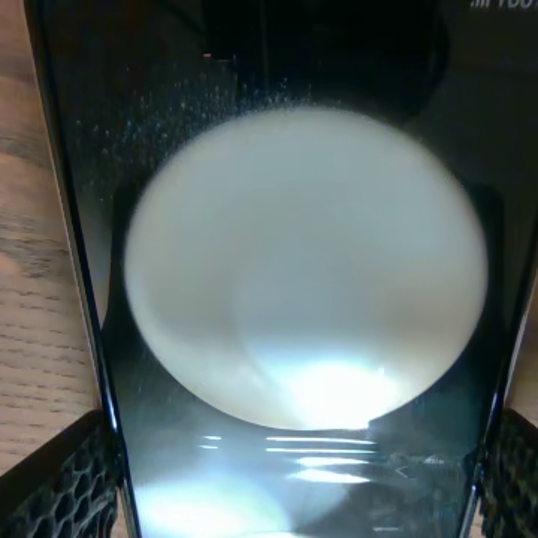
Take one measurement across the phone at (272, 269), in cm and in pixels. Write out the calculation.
Actual size: about 7.4 cm
Opposite edges: (76, 269), (535, 269)
Size in the image = 535 - 76 = 459 px
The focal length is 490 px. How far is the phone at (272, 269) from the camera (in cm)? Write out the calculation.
Distance = focal length * actual size / size in the image = 490 * 7.4 / 459 = 7.9 cm
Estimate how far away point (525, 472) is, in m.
0.079
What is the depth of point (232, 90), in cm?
6.5
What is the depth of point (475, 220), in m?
0.072
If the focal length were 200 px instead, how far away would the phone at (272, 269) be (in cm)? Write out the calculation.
Distance = focal length * actual size / size in the image = 200 * 7.4 / 459 = 3.2 cm
